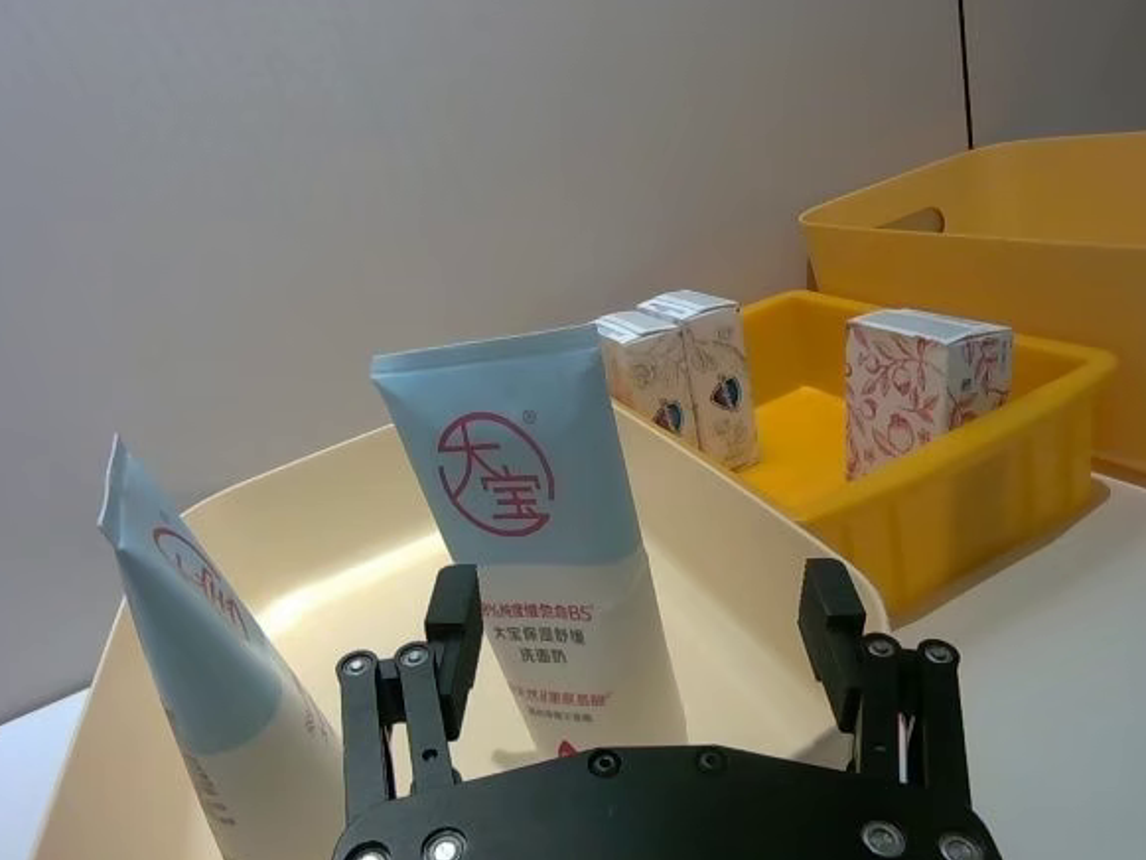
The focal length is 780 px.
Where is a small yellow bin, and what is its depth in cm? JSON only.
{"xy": [997, 482], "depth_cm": 32.1}
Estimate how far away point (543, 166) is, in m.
0.46
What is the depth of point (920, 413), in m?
0.33
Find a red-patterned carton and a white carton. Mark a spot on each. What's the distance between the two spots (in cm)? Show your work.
Red-patterned carton: pixel (926, 371), depth ~ 31.8 cm
White carton: pixel (707, 318), depth ~ 42.5 cm
Gap in the image plane ~ 8.7 cm
Depth gap = 42.5 - 31.8 = 10.7 cm
Straight-line distance = sqrt(gap in the image plane**2 + depth gap**2) = sqrt(8.7**2 + 10.7**2) = 13.8 cm
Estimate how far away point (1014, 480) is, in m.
0.33
